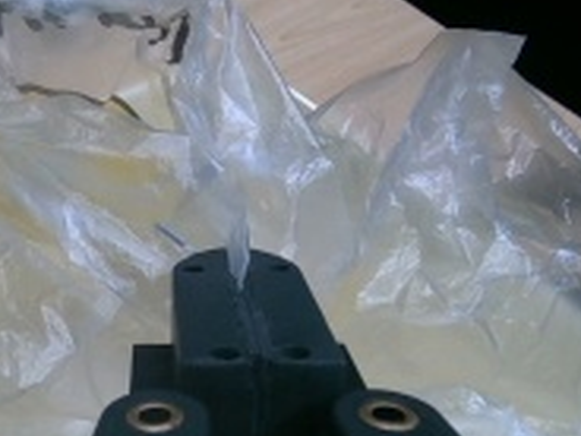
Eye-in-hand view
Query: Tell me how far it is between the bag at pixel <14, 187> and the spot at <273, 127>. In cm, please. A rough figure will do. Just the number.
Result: 7
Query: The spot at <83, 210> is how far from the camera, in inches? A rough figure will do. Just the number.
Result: 7
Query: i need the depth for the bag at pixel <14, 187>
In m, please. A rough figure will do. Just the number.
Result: 0.17
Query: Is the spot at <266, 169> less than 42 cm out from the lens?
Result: Yes
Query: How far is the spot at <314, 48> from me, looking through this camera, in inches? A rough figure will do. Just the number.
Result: 19
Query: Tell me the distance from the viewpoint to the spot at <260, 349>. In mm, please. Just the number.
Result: 85
